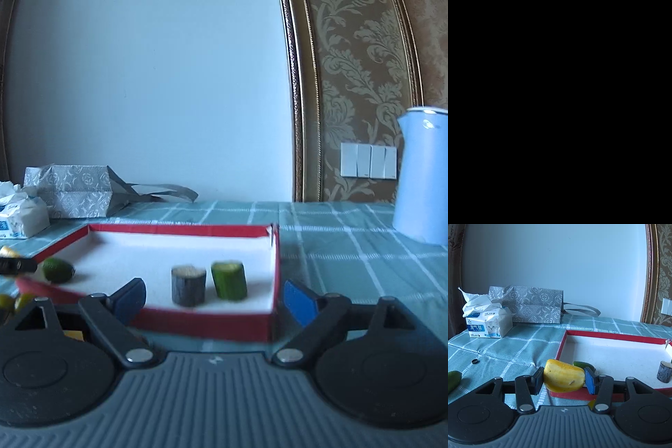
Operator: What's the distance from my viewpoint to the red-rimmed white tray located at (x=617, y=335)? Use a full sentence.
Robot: The camera is separated from the red-rimmed white tray located at (x=617, y=335) by 12.3 inches.
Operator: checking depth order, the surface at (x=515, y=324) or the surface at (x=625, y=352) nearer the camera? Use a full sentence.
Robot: Of the two, the surface at (x=515, y=324) and the surface at (x=625, y=352), the one nearest the camera is the surface at (x=625, y=352).
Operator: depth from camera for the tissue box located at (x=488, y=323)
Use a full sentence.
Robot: The picture puts the tissue box located at (x=488, y=323) at a depth of 12.5 inches.
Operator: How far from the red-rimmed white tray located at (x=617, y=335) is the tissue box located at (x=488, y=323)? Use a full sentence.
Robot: The actual distance between the tissue box located at (x=488, y=323) and the red-rimmed white tray located at (x=617, y=335) is close to 13.7 inches.
